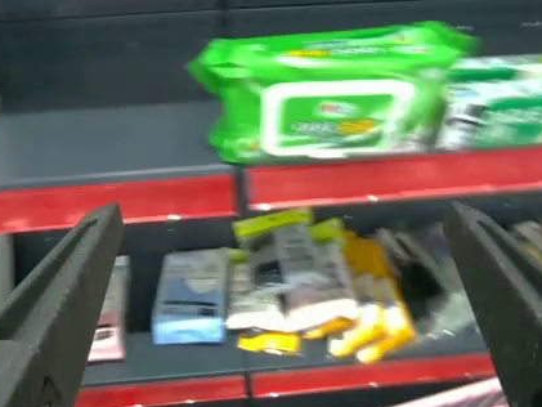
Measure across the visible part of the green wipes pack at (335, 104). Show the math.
Actual size ≈ 10.1 cm
Edge pixels: (330, 32), (340, 156)
Apparent size = √((340 - 330)² + (156 - 32)²) = 124 px
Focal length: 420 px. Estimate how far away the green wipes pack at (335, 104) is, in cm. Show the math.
Distance from the camera = focal length × actual size / apparent size = 420 × 10.1 / 124 = 34.2 cm
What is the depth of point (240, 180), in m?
0.386
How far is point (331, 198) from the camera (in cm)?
38.7
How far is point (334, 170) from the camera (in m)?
0.378
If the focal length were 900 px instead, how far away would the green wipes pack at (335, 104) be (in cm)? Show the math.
Distance from the camera = focal length × actual size / apparent size = 900 × 10.1 / 124 = 73.3 cm
